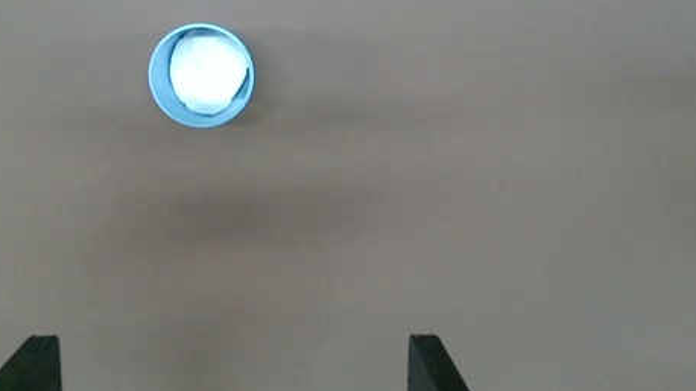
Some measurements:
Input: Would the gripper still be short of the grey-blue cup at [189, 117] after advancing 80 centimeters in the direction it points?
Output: No
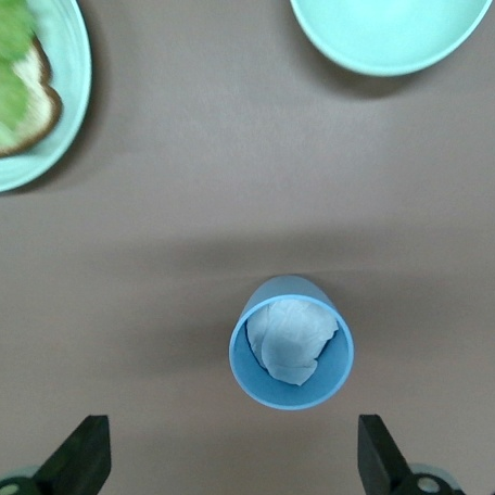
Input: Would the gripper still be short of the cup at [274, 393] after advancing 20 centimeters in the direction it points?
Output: No
